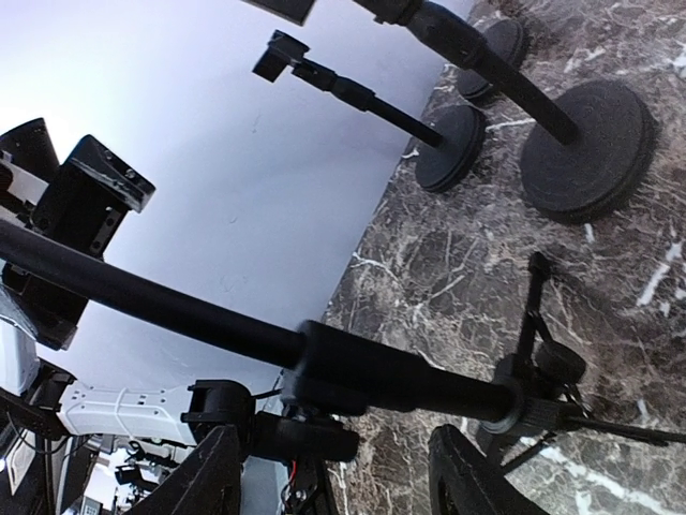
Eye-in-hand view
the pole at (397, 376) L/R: Right
